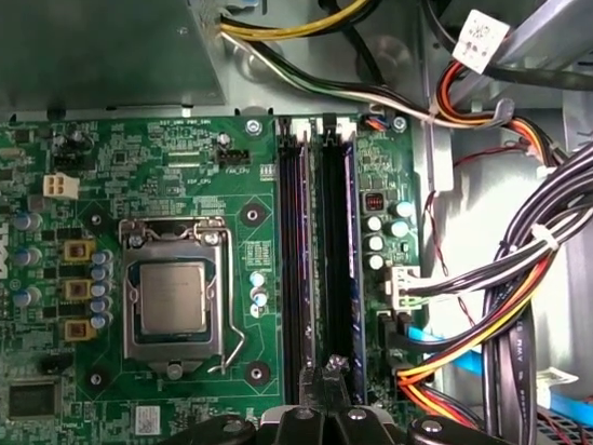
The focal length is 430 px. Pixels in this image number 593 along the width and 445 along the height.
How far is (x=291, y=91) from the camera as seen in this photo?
22.3 centimetres

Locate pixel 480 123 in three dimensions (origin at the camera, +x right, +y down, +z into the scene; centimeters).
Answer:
(8.4, -4.5, 19.5)

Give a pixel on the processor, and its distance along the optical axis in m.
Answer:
(172, 299), 0.199 m

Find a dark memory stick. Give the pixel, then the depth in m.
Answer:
(348, 266), 0.198 m

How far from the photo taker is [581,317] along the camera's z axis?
0.23 metres

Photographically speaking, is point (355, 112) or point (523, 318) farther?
point (355, 112)

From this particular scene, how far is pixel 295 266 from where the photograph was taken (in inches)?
8.06

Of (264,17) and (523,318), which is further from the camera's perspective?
(264,17)

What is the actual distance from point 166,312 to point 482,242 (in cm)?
16.4

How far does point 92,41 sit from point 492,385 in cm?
19.4

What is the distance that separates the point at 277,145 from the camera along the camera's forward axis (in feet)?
0.69

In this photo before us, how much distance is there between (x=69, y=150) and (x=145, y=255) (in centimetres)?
6.2

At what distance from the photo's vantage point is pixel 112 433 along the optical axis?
19.9 centimetres

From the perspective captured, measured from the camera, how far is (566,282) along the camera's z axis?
22.8 cm

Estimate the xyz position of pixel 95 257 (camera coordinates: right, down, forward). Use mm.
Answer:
(-93, 16, 197)

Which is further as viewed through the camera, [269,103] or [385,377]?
[269,103]

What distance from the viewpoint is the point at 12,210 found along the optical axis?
205 mm

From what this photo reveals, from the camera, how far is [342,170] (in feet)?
0.66

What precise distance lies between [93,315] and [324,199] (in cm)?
12.3
